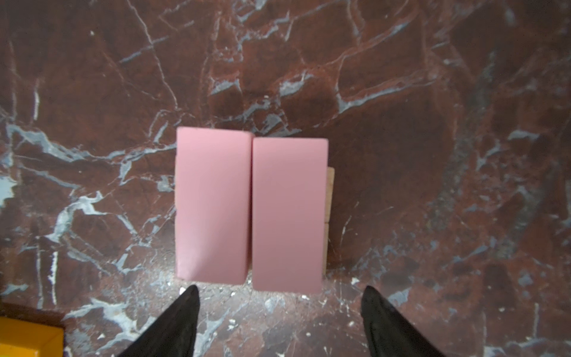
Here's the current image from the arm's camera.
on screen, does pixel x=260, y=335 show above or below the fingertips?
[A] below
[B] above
[A] below
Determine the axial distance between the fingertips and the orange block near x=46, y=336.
0.6 cm.
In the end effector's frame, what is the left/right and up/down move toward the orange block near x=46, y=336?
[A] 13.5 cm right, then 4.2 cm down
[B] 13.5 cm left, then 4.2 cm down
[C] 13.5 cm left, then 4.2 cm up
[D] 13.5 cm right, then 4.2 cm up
[B] 13.5 cm left, then 4.2 cm down
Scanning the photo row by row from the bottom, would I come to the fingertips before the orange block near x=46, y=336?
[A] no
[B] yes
[A] no
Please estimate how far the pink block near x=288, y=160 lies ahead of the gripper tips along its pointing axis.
1.2 cm.
